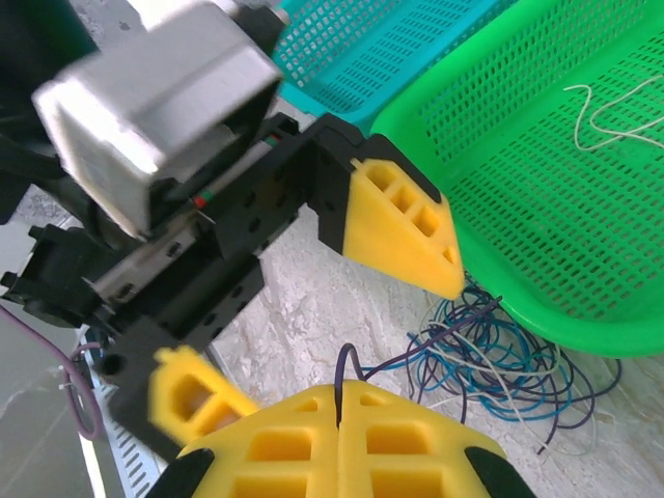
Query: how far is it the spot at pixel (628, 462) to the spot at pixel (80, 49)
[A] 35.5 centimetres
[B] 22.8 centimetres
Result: A
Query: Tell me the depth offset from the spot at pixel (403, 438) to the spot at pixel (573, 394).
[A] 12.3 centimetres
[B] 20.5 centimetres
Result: B
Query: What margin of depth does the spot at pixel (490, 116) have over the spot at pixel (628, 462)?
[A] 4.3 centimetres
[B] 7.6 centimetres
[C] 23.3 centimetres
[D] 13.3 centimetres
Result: D
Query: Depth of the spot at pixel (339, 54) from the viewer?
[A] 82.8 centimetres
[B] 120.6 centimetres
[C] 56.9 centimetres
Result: C
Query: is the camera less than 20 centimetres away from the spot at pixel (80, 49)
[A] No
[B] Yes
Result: B
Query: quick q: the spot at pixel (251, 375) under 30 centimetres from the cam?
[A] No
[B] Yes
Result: A
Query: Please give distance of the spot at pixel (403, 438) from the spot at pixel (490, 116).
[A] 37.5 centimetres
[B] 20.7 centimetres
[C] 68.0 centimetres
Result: A
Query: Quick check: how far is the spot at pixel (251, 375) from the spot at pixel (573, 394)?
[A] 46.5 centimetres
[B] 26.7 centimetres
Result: B
